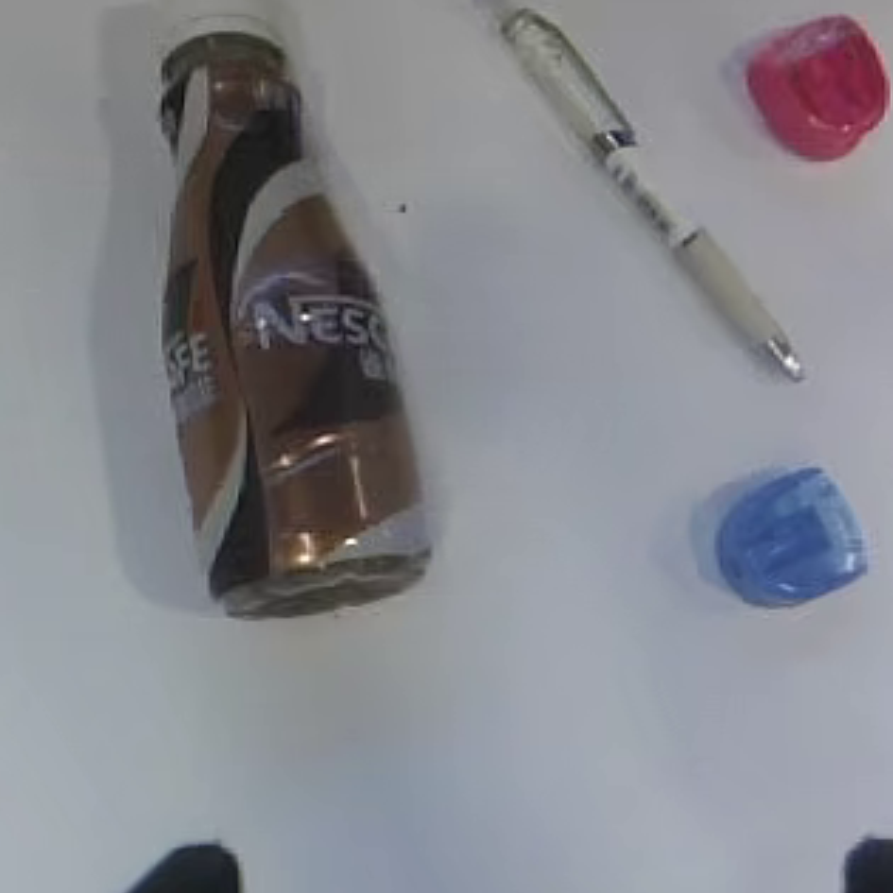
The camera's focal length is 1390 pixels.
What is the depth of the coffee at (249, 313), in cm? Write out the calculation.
Physical span ~ 5.5 cm
Edges: (160, 329), (378, 291)
Apparent span = sqrt((378 - 160)**2 + (329 - 291)**2) = 221 px
Depth = focal length * physical span / apparent span = 1390 * 5.5 / 221 = 34.6 cm
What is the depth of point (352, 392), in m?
0.338
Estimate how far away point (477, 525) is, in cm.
39.7
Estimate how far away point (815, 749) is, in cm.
41.2
